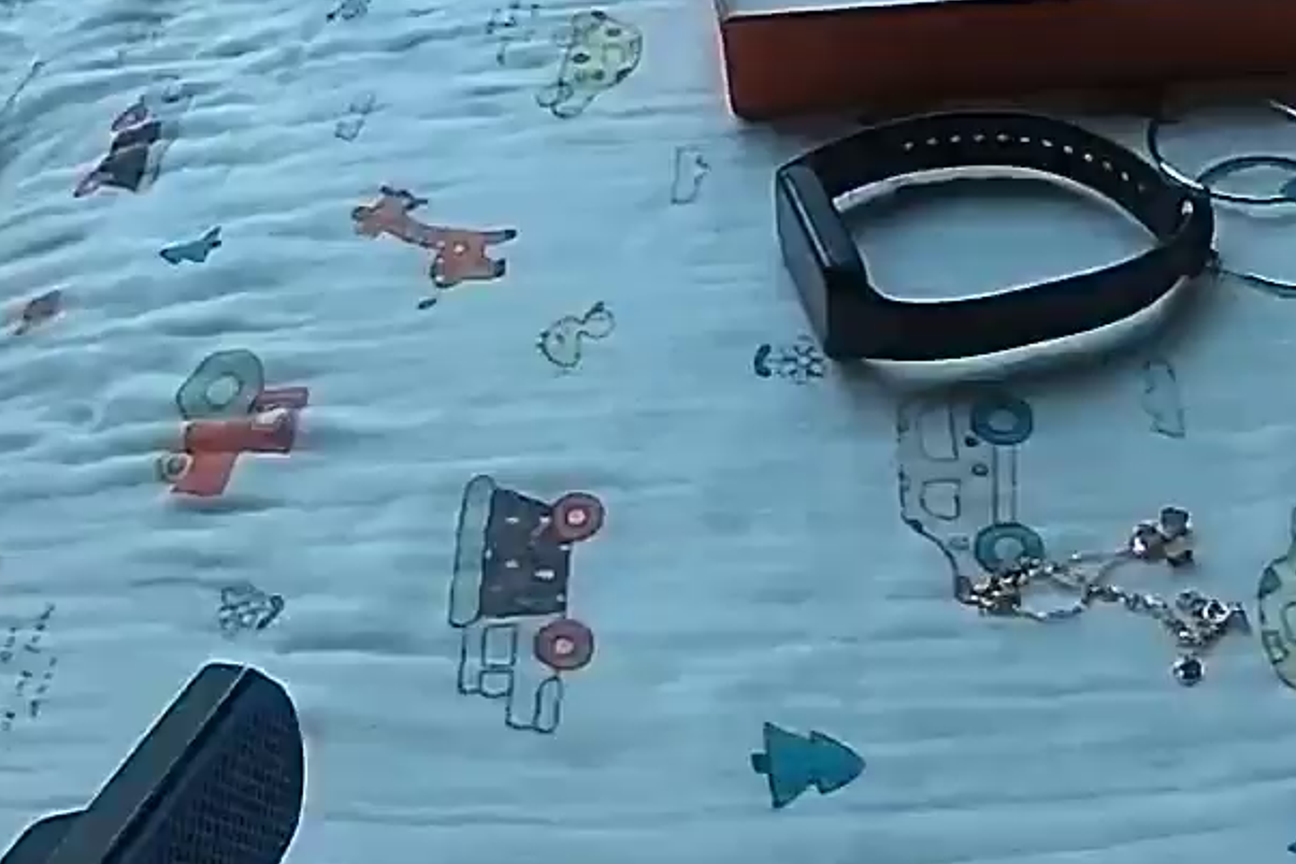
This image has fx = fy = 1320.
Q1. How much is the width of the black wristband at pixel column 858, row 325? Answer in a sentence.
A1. The black wristband at pixel column 858, row 325 is approximately 9.7 centimeters in width.

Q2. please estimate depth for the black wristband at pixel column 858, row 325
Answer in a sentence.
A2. The depth of the black wristband at pixel column 858, row 325 is 27.2 centimeters.

